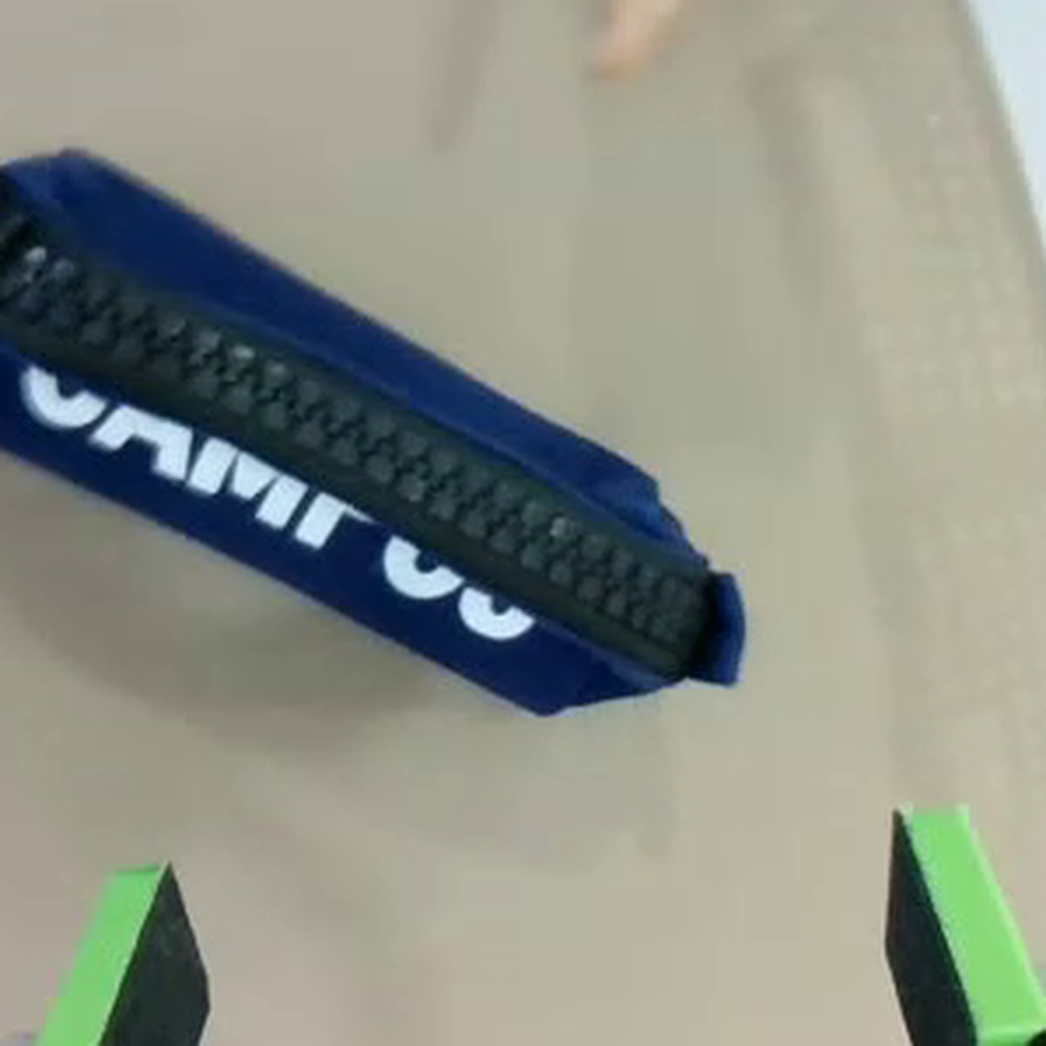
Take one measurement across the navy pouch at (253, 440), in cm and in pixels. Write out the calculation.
True span ≈ 7.3 cm
Edge pixels: (200, 538), (331, 298)
Apparent span = √((331 - 200)² + (538 - 298)²) = 273 px
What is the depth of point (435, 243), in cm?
36.2
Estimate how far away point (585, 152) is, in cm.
37.3
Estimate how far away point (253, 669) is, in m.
0.351
